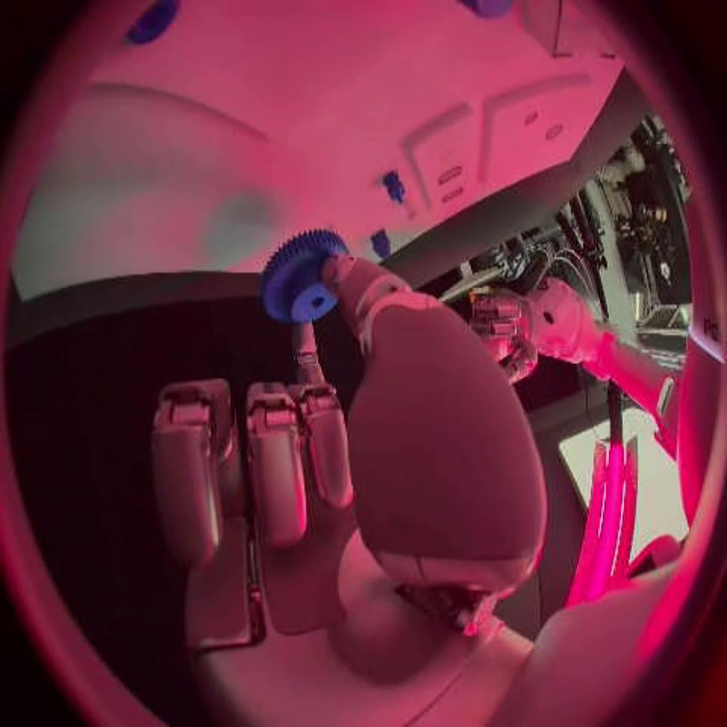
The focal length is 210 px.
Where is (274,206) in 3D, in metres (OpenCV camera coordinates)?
(-0.058, -0.088, 0.121)

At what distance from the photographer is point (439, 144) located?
10.7 centimetres

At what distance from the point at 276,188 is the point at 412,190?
0.12 metres

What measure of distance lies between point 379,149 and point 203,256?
0.470 feet

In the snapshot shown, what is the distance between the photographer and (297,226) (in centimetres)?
15.3

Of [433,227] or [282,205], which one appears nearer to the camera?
[282,205]

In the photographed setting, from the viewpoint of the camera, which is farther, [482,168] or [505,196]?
[505,196]

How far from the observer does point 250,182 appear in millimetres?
93

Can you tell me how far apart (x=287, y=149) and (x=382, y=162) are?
0.234 feet

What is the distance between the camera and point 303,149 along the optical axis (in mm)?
89

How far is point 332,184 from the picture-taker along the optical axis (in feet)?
0.41

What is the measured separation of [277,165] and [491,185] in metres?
0.24

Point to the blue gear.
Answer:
(303,276)

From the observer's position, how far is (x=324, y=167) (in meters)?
0.11

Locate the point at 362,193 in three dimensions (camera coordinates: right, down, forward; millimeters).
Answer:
(4, -113, 147)

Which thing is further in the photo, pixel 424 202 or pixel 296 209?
pixel 424 202

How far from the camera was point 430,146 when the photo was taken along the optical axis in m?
0.11

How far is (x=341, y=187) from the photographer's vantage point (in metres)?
0.13
